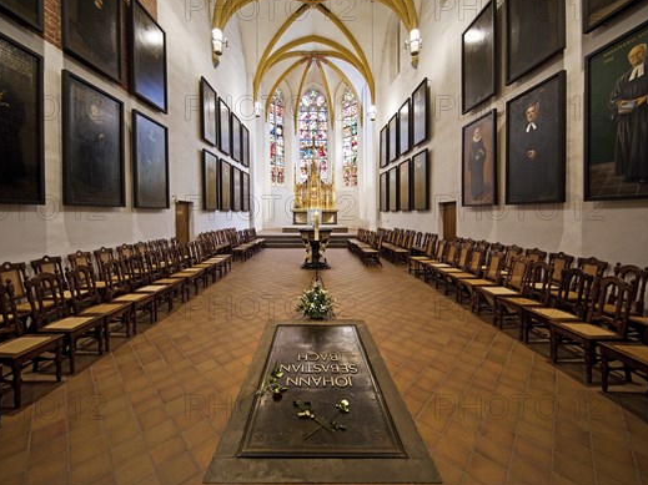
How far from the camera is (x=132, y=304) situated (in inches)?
164

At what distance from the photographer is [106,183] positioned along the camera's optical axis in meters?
5.81

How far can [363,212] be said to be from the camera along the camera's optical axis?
2261 centimetres

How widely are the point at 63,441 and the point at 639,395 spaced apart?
180 inches

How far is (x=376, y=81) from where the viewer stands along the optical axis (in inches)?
714

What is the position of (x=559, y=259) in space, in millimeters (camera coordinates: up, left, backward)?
(-260, -3517, -4929)

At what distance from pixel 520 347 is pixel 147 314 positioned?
5.39 m

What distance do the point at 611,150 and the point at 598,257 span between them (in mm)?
1393

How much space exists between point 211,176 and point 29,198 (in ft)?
25.0

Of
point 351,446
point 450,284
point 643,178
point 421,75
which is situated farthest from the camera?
point 421,75

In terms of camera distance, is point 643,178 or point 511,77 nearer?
point 643,178

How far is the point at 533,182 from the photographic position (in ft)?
18.6

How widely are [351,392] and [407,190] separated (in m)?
10.6

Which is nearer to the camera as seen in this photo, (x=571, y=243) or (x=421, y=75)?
(x=571, y=243)

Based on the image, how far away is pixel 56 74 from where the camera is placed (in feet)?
15.5

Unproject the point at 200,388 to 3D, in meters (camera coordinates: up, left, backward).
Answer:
(-1.34, 1.14, -2.83)

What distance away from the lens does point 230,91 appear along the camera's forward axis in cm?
1434

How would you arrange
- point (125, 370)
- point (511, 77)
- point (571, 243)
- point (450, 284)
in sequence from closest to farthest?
point (125, 370)
point (571, 243)
point (511, 77)
point (450, 284)

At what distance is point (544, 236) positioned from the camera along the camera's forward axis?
5509 millimetres

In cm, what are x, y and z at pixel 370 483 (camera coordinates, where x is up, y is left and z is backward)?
(-140, -26, -185)

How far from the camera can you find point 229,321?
471cm

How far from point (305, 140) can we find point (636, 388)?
2430 cm

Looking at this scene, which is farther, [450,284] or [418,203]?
[418,203]
